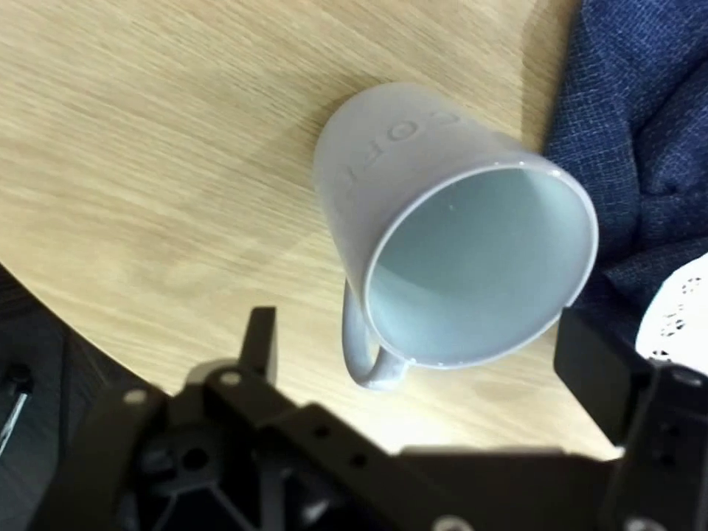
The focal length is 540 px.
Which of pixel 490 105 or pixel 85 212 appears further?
pixel 490 105

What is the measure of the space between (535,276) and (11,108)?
0.252 meters

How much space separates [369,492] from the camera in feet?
0.254

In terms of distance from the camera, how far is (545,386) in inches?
17.55

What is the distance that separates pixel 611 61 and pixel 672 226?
10.4 cm

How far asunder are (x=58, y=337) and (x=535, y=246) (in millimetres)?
1397

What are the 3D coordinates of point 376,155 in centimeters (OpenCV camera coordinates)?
(0.9, -4.4, 21.8)

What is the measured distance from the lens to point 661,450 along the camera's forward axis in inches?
3.58

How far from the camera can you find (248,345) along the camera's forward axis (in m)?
0.131

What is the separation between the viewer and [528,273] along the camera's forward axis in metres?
0.227

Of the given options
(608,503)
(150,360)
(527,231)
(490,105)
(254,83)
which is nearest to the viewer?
(608,503)

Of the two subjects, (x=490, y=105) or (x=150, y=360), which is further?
(x=150, y=360)

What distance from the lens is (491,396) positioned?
1.433 feet

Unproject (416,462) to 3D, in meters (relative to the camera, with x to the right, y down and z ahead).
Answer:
(0.011, 0.035, 0.096)

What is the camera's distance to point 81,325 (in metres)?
0.327

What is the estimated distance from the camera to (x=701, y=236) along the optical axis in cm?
32.4

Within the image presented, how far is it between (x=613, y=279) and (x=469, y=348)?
0.171 m

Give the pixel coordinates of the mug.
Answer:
(457, 236)
